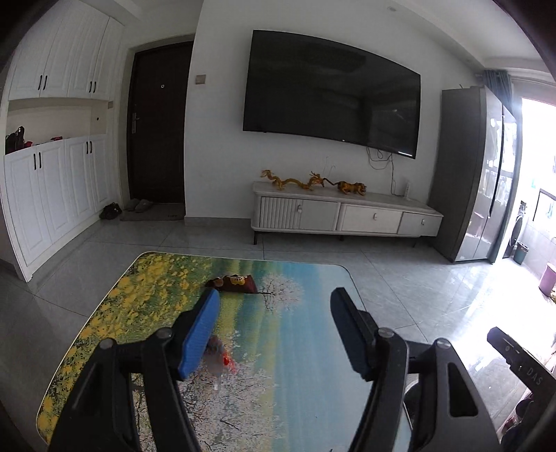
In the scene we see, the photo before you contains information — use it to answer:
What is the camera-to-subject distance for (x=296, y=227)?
62.42 inches

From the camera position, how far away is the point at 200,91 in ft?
4.435

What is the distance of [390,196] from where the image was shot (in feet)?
5.895

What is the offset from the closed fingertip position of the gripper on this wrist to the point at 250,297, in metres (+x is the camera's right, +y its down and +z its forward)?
(-0.051, 0.099, 0.308)

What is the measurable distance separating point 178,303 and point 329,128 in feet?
5.274

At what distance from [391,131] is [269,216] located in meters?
1.320

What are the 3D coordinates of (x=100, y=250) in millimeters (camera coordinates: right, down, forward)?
(-1442, 132, 1320)

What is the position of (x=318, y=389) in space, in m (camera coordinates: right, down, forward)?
(0.065, 0.233, 0.254)

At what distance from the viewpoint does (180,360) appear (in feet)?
0.200

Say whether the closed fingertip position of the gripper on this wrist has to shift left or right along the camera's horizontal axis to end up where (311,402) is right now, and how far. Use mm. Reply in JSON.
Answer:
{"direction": "right", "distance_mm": 52}

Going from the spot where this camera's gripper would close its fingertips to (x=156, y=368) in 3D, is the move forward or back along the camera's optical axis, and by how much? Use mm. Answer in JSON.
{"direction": "back", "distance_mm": 78}

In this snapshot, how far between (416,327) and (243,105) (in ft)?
6.186

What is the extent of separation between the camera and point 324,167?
167.4 cm

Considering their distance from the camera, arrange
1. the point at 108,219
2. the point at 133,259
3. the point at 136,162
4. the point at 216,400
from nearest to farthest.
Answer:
the point at 216,400 → the point at 133,259 → the point at 108,219 → the point at 136,162

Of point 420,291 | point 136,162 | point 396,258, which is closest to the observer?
point 420,291

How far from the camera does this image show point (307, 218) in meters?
1.558

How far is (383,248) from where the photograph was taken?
1.720m

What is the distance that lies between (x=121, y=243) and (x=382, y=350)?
1921 millimetres

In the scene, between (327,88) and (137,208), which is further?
(137,208)

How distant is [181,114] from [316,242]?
1926 millimetres

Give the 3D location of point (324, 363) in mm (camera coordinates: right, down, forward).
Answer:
(81, 213, 299)

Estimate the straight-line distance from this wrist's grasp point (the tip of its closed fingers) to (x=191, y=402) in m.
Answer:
0.248

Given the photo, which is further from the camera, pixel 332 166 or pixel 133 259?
pixel 332 166

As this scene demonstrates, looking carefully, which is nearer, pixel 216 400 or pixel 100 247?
pixel 216 400

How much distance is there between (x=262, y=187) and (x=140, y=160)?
5.497 feet

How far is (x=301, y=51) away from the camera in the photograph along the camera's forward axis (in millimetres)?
1191

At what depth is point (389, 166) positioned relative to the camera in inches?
68.01
